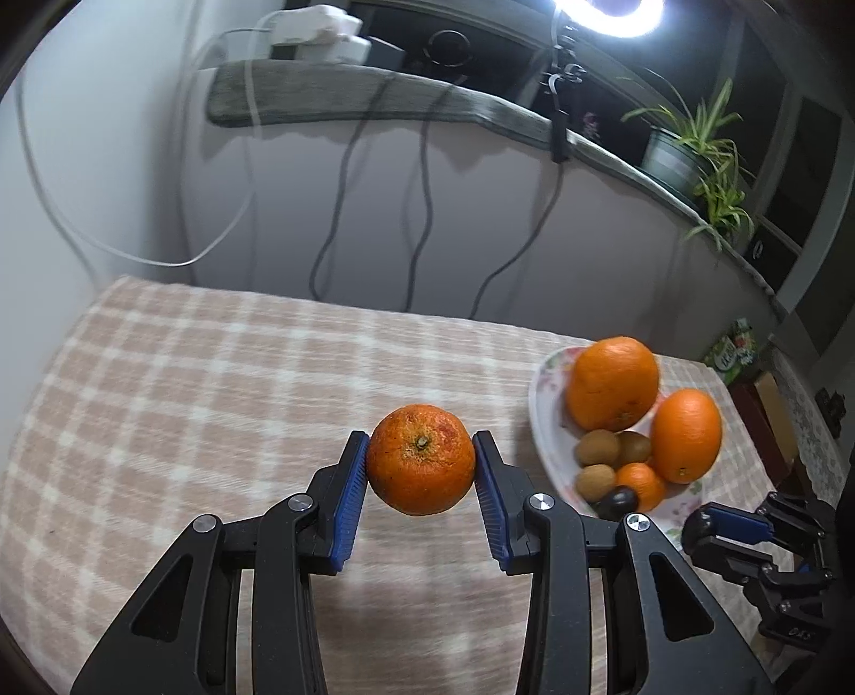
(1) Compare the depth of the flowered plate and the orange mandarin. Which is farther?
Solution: flowered plate
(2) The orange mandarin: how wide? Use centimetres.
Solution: 3.7
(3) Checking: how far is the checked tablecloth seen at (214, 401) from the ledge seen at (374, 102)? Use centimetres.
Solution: 32.5
